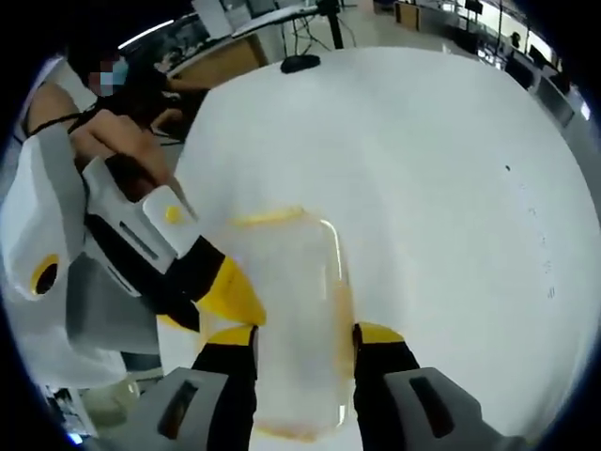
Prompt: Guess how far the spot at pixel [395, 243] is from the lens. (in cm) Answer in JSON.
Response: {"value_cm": 19.1}

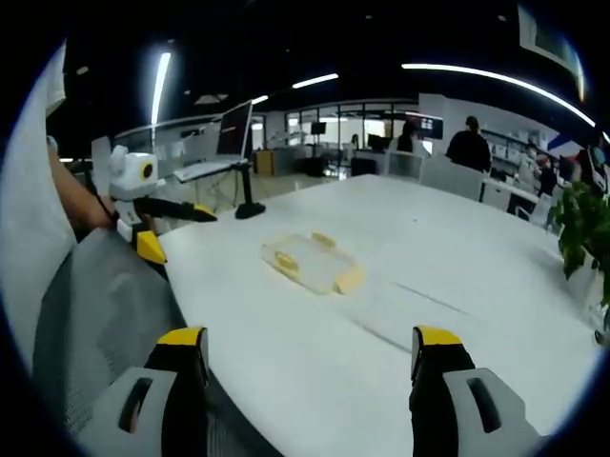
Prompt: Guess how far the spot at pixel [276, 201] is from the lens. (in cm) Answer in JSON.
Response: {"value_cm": 71.0}

